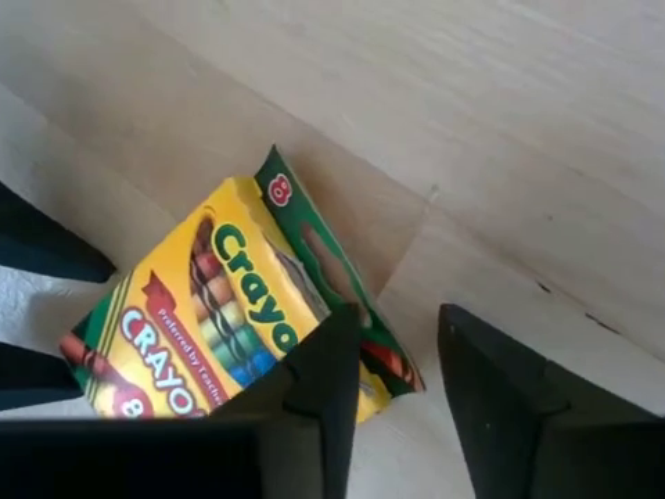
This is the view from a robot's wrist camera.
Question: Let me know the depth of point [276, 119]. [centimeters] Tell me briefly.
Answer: Close to 12.1 centimetres.

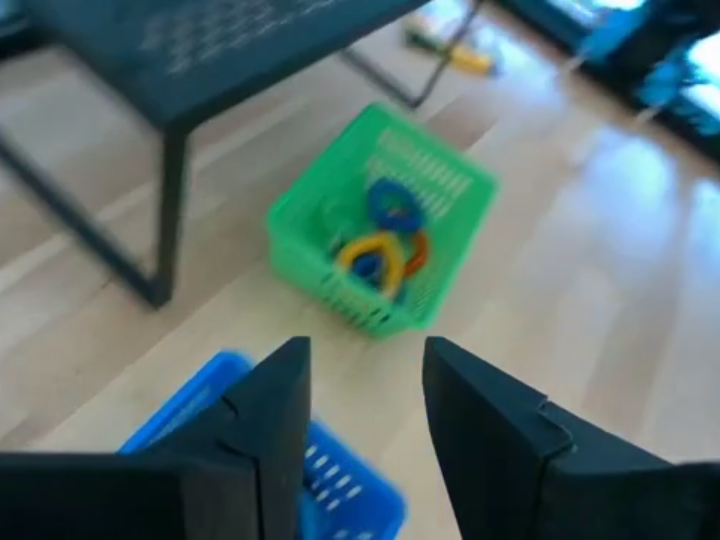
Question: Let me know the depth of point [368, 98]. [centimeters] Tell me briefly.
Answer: Close to 45.7 centimetres.

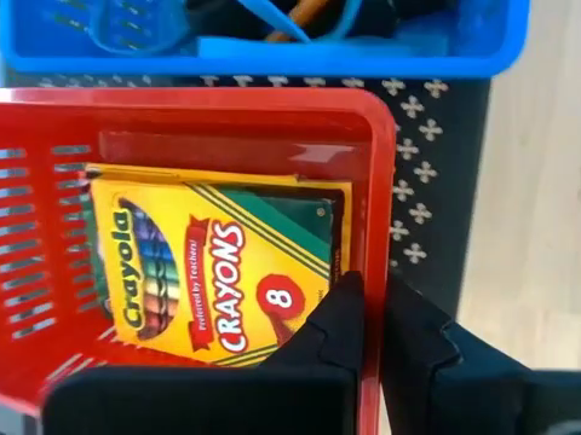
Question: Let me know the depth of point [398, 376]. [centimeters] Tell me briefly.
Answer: Close to 7.5 centimetres.

